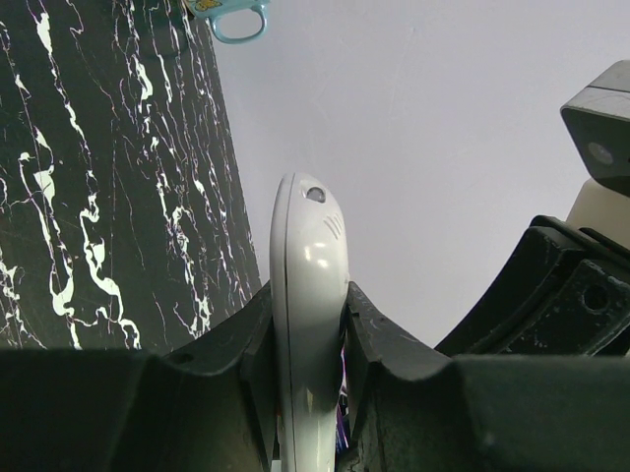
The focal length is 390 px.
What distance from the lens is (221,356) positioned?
0.07 meters

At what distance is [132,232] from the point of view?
0.33 metres

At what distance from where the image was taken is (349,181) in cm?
70.8

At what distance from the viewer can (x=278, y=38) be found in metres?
0.67

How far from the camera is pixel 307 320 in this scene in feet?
0.32

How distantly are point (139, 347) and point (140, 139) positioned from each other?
192mm

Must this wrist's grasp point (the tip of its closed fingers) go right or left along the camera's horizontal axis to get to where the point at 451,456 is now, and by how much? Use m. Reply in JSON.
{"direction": "right", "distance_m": 0.016}

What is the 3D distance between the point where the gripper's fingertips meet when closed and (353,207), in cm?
57.9

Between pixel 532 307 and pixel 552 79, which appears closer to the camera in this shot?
pixel 532 307

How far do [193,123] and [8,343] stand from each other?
1.168ft

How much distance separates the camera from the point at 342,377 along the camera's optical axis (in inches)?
4.47

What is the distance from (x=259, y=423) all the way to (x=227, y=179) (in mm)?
550

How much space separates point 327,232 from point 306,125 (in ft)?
2.06

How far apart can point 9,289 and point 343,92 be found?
1.934ft

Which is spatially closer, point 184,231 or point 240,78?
point 184,231

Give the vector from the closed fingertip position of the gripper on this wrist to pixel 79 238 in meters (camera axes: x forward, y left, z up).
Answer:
(0.118, 0.165, 0.020)

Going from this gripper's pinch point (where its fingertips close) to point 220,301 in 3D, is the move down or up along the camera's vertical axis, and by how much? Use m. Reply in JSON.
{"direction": "down", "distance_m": 0.061}

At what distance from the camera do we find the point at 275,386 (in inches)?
4.21

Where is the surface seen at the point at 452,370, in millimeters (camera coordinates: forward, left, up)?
(38, -13, -13)

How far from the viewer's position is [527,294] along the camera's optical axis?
141 mm

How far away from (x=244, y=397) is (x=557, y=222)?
0.472 feet

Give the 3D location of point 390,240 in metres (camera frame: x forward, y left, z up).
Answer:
(0.727, -0.140, -0.002)

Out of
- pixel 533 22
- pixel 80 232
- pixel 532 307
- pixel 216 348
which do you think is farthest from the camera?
pixel 533 22

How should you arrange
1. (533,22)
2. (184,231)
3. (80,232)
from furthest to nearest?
(533,22) → (184,231) → (80,232)

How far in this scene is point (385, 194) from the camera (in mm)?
709

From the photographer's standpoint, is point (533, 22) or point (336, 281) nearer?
point (336, 281)

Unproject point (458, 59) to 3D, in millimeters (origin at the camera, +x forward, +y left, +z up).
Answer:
(651, -243, 309)
